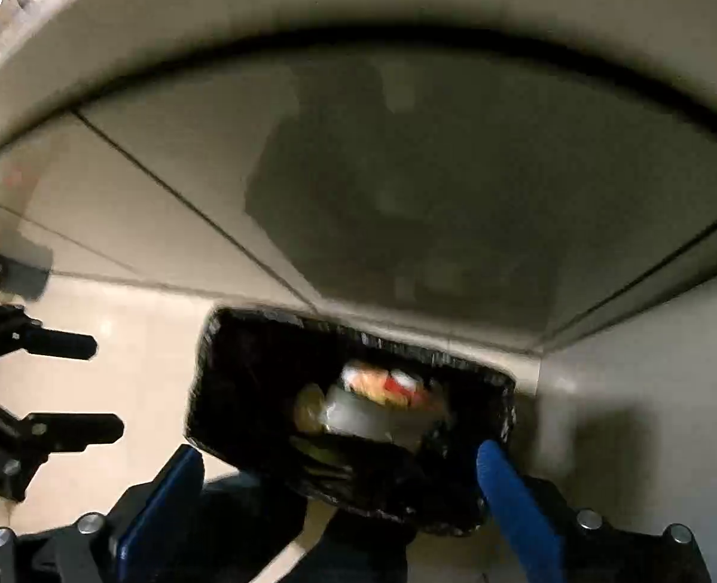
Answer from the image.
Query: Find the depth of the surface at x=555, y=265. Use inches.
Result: 9.5 in
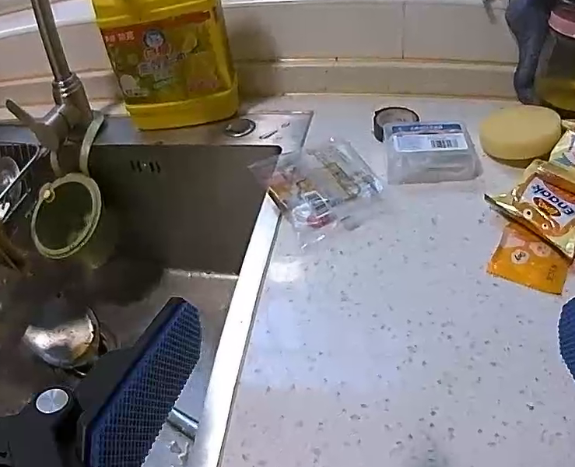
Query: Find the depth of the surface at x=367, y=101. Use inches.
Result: 22.2 in
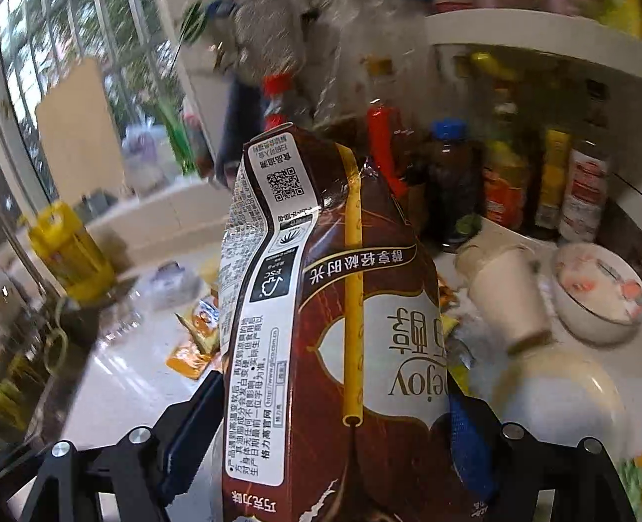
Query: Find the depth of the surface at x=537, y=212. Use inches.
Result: 14.1 in
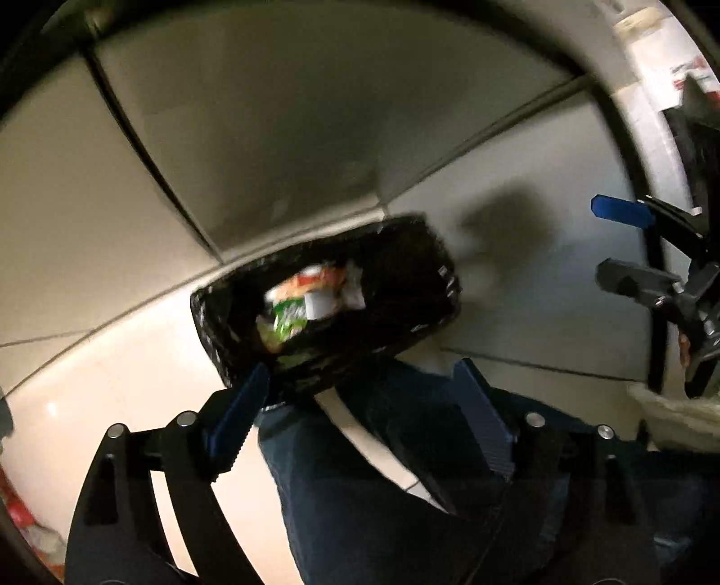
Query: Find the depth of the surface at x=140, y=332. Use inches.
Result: 18.1 in
